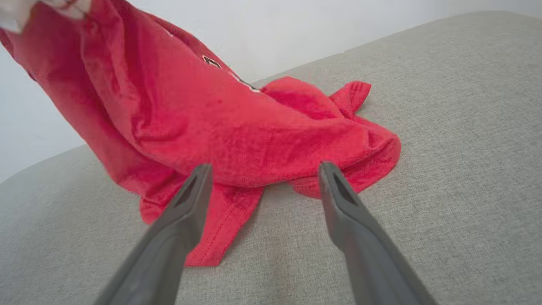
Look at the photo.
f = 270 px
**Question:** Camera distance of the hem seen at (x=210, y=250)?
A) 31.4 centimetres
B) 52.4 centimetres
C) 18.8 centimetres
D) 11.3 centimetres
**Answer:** C

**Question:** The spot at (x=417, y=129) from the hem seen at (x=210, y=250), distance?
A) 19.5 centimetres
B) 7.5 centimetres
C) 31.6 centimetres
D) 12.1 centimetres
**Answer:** A

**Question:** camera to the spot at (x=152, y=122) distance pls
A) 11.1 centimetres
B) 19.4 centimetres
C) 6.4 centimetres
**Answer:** B

